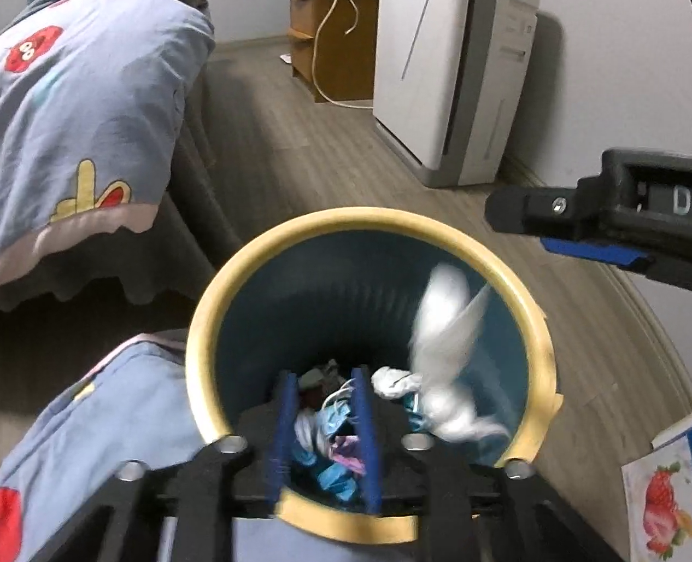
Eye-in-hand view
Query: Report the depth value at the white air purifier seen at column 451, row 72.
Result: I'd say 57.7 centimeters.
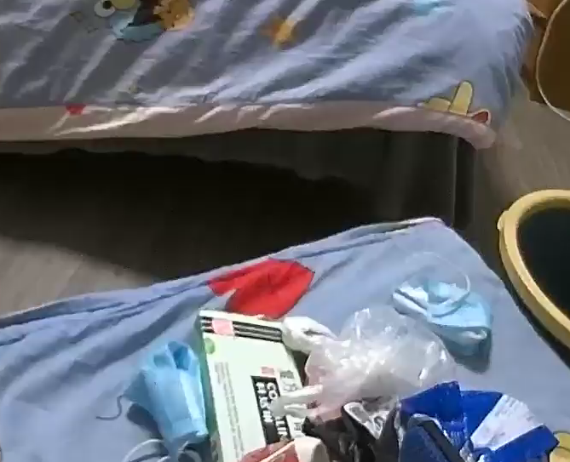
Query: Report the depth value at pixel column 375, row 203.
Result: I'd say 72.5 centimeters.
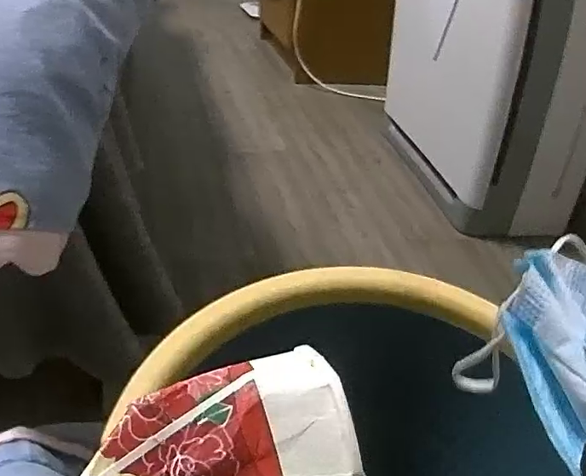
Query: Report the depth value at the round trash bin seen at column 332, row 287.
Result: I'd say 29.5 centimeters.
